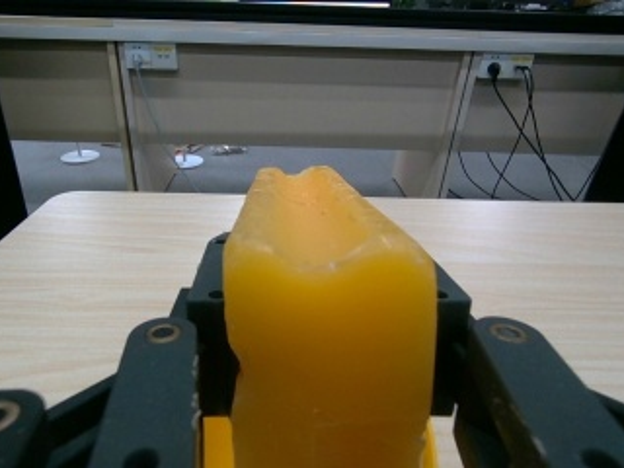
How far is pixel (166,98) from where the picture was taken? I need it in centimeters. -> 157.4 centimeters or so.
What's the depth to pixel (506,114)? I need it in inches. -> Estimated at 63.9 inches.
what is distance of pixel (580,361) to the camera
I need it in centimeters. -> It's about 25.7 centimeters away.
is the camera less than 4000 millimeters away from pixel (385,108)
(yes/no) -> yes
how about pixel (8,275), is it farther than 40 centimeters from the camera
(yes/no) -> no
